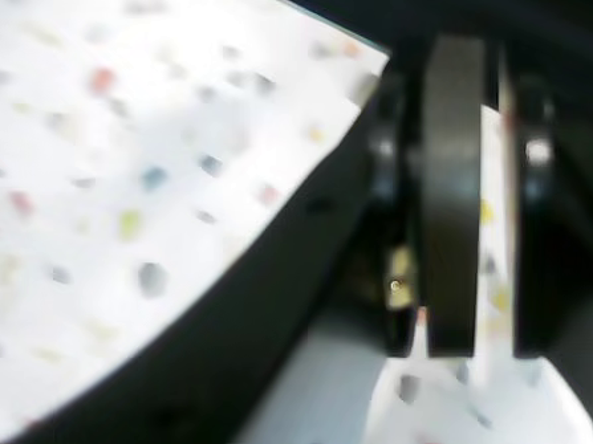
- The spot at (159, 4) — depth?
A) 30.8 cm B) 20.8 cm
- A
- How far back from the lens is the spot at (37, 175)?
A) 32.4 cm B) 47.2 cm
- A
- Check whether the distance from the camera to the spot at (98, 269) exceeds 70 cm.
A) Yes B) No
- B
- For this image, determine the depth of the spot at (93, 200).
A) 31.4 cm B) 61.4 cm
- A
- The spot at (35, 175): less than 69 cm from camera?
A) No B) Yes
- B
